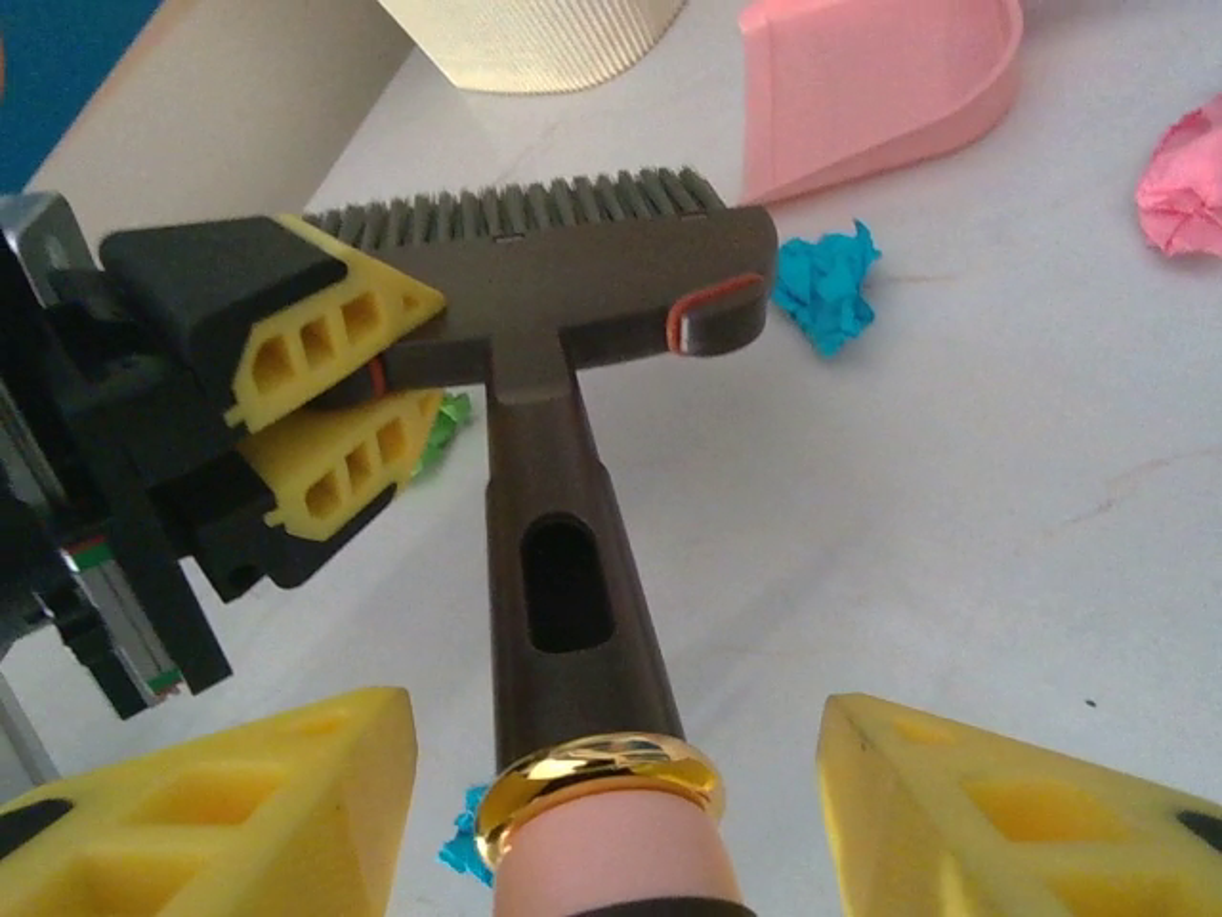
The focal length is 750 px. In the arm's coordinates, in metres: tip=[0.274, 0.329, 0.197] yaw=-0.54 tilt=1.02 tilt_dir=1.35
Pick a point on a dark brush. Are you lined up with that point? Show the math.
Dark brush: pixel (554, 260)
Going straight down, the gripper lands at: (618, 726)
Gap right in the picture ~ -0.035 m
Gap up in the picture ~ 0.117 m
Picture right, in the arm's axes = (cos(yaw), sin(yaw)) = (cos(-0.54), sin(-0.54)) = (0.858, -0.514)
Picture up, in the arm's axes = (-sin(yaw), cos(yaw)) = (0.514, 0.858)
Move = gap right * picture right + gap up * picture up = -0.035 * (0.858, -0.514) + 0.117 * (0.514, 0.858) = (0.030, 0.118) m
New position = tip + move = (0.274, 0.329) + (0.030, 0.118) = (0.304, 0.447) m
Distance to move = sqrt(0.030**2 + 0.118**2) = 0.122 m
Lined up (within 0.02 m)? 0.122 >= 0.02, so no
